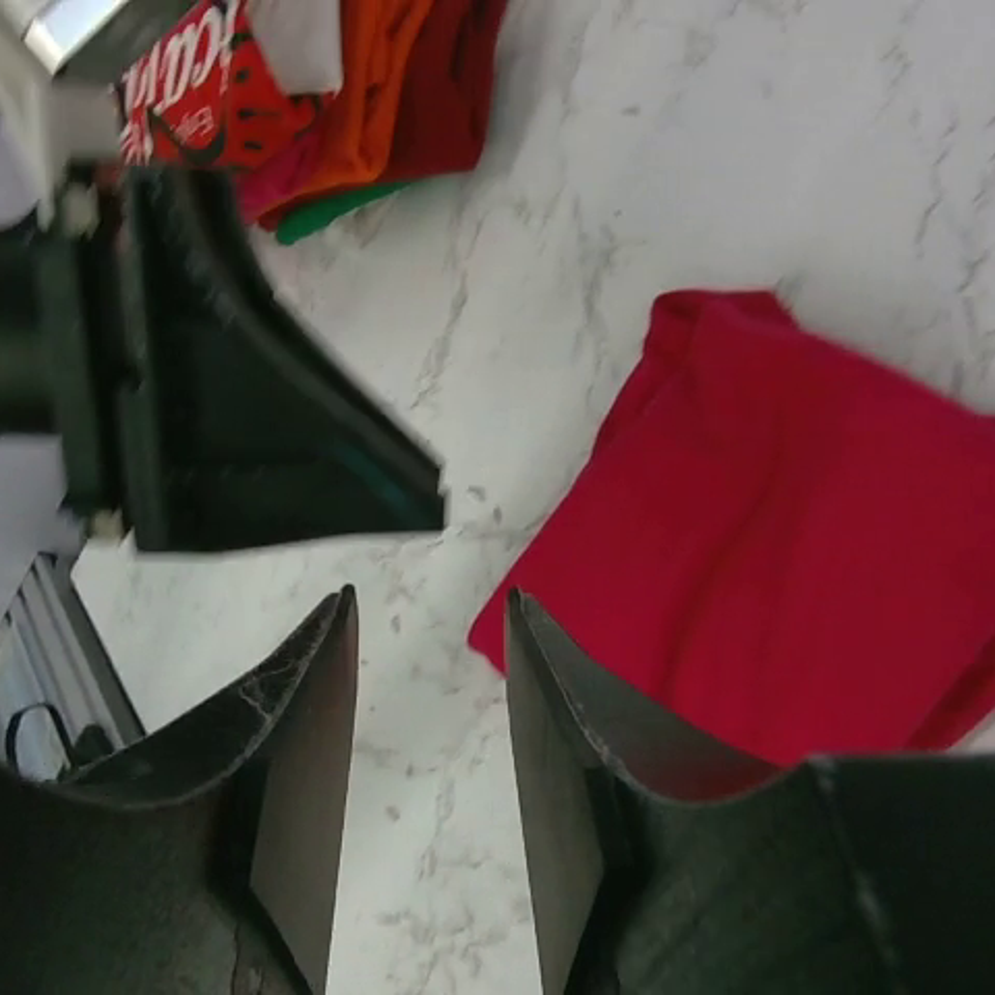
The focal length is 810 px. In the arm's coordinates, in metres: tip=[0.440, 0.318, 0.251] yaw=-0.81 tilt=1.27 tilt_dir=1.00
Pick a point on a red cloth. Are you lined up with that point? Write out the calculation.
Red cloth: pixel (828, 560)
Where the gripper would land if lowered vertically: (780, 693)
Error right in the picture: about 0.028 m
Error up in the picture: about 0.047 m
Picture right, in the arm's axes = (cos(yaw), sin(yaw)) = (cos(-0.81), sin(-0.81)) = (0.689, -0.724)
Picture up, in the arm's axes = (-sin(yaw), cos(yaw)) = (0.724, 0.689)
Move = error right * picture right + error up * picture up = 0.028 * (0.689, -0.724) + 0.047 * (0.724, 0.689) = (0.053, 0.012) m
Goal = tip + move = (0.440, 0.318) + (0.053, 0.012) = (0.493, 0.330) m
Length of the move = sqrt(0.053^2 + 0.012^2) = 0.054 m
Lined up (within 0.02 m)? 0.054 >= 0.02, so no
